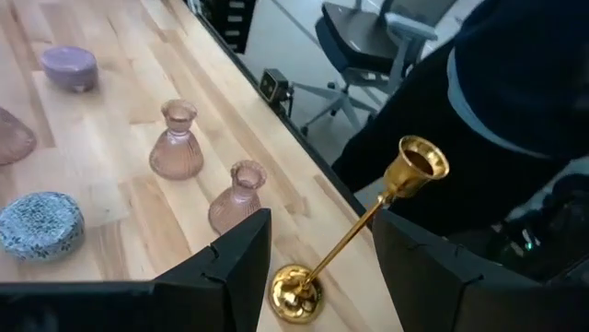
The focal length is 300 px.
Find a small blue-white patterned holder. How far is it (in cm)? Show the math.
Position in the image: (41, 219)
Edges: (41, 193), (41, 260)
Apparent size = 260 − 193 = 67 px
Actual size ≈ 5.9 cm
Distance from the camera = focal length × actual size ÷ apparent size = 300 × 5.9 ÷ 67 = 26.4 cm
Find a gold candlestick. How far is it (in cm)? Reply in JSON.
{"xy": [289, 290], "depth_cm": 33.1}
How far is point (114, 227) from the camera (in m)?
0.307
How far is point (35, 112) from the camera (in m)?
0.346
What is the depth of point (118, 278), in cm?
28.3
